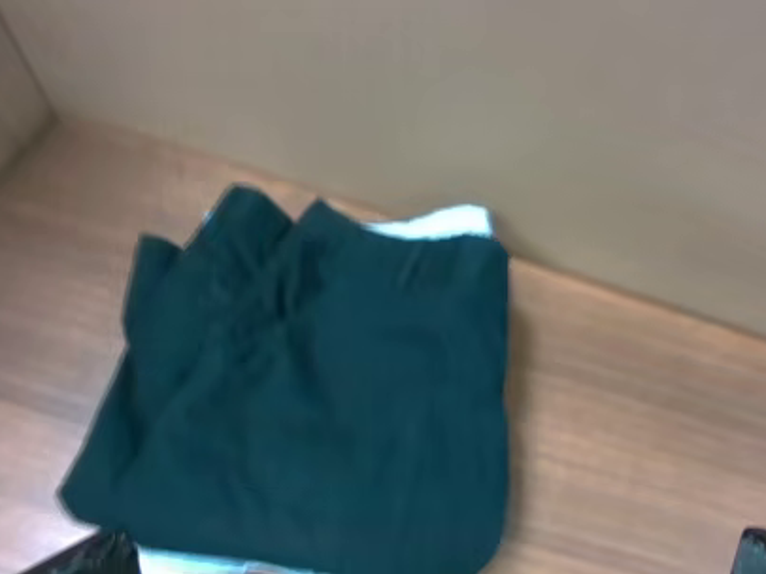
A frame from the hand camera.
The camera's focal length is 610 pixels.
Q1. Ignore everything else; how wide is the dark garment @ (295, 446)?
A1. 27.0 centimetres

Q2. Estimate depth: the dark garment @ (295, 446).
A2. 39.4 centimetres

